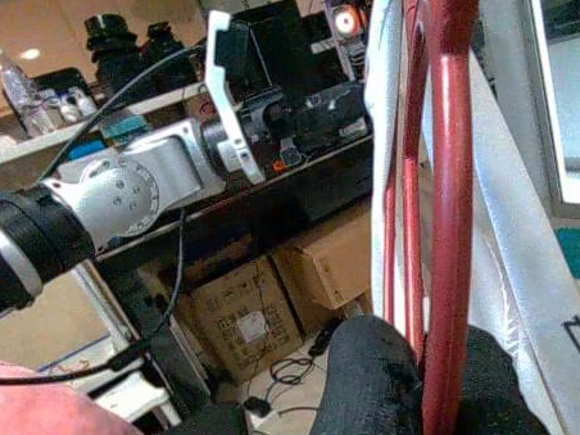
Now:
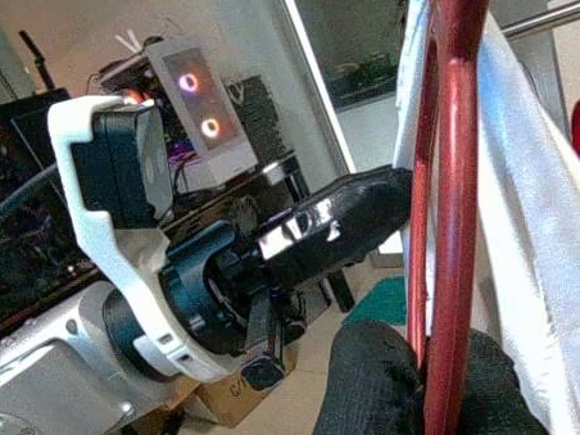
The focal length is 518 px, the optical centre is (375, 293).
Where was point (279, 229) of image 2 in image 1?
moved
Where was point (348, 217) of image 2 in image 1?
moved
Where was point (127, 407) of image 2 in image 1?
moved
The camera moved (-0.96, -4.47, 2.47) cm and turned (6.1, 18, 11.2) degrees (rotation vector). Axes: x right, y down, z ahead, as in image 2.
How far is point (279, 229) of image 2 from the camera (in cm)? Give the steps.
In image 1: it moved, so can't triangulate
Depth by eye ~ 21.5 cm
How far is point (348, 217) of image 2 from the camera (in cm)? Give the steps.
In image 1: it moved, so can't triangulate
Depth by eye ~ 20.8 cm
